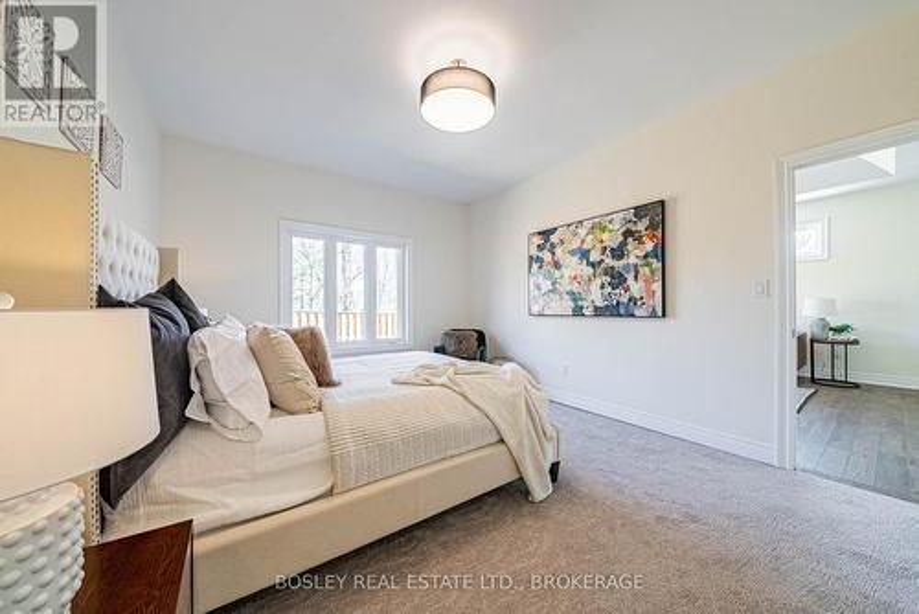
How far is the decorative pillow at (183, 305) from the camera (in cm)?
162.9
